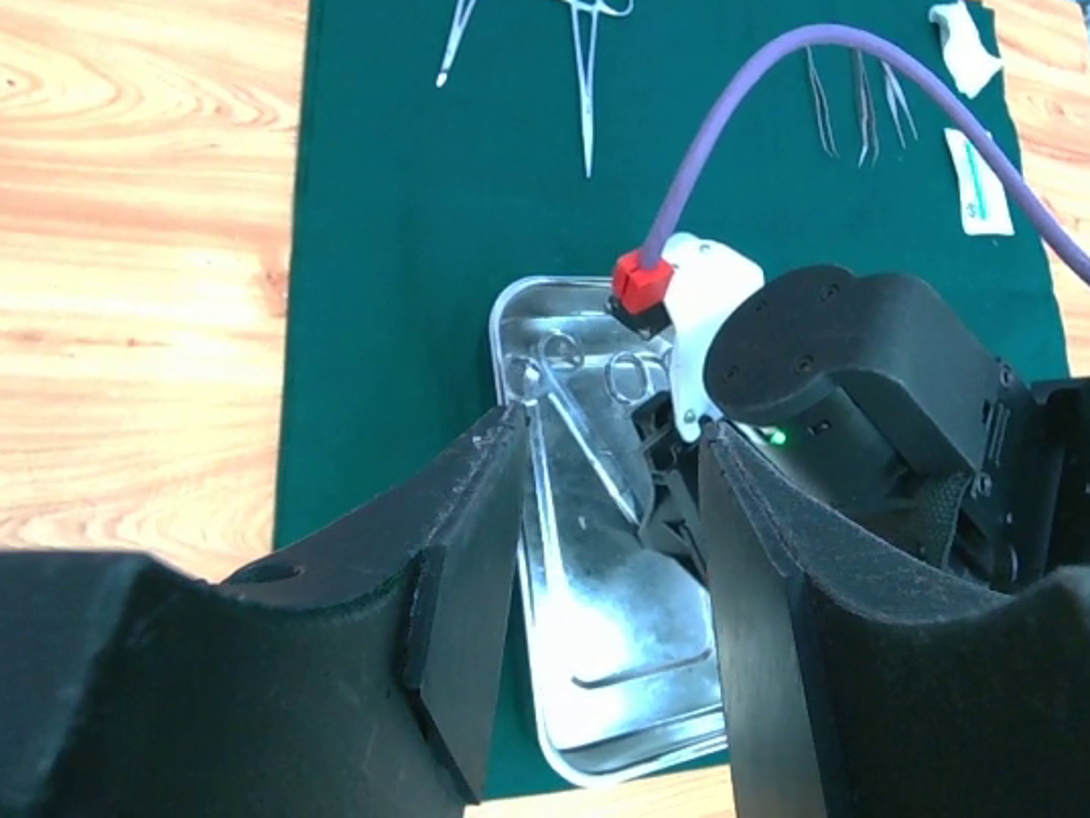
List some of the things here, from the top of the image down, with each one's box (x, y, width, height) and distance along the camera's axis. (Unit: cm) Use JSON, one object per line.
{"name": "metal tweezers", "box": [853, 51, 26, 115], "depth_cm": 62.1}
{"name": "metal tweezers", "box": [881, 61, 38, 87], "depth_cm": 64.5}
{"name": "silver metal tray", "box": [489, 276, 238, 510], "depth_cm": 41.5}

